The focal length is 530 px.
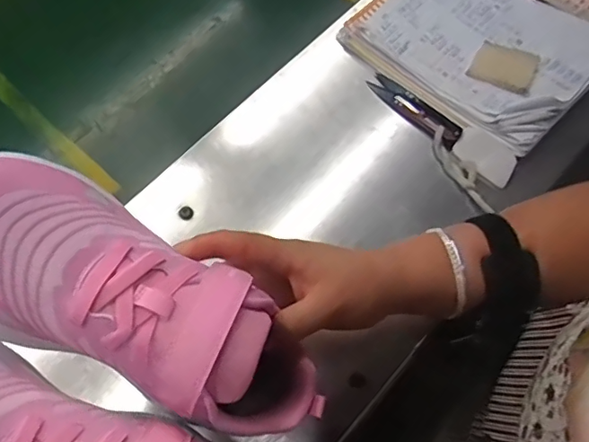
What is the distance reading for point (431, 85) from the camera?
1.657 ft

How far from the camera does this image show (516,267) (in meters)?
0.365

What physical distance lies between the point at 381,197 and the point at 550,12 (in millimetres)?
261

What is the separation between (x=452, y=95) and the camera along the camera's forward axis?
498 millimetres

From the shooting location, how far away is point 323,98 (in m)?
0.512

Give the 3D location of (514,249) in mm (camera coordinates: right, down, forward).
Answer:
(143, 18, 358)

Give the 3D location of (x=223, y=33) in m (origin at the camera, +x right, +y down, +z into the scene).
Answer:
(-0.081, -0.211, 0.586)

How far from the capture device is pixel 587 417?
24.3cm

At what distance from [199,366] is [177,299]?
0.034 metres

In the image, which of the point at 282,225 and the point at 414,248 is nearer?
the point at 414,248

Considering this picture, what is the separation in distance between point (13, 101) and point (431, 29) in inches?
17.54

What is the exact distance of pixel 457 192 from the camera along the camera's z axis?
1.536 feet

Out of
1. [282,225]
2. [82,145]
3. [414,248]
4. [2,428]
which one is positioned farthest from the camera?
[82,145]

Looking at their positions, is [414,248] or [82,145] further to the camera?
[82,145]

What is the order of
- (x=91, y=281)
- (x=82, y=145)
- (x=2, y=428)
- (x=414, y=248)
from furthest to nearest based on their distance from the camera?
(x=82, y=145)
(x=414, y=248)
(x=91, y=281)
(x=2, y=428)

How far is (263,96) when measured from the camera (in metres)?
0.512

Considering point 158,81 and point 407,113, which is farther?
point 158,81

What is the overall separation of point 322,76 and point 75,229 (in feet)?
1.090

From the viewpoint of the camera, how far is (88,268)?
253 mm

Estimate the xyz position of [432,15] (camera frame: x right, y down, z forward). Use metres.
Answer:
(0.139, -0.210, 0.543)

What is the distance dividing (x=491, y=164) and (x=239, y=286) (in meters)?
0.286

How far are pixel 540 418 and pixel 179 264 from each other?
188 mm

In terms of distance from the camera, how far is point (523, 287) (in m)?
0.372
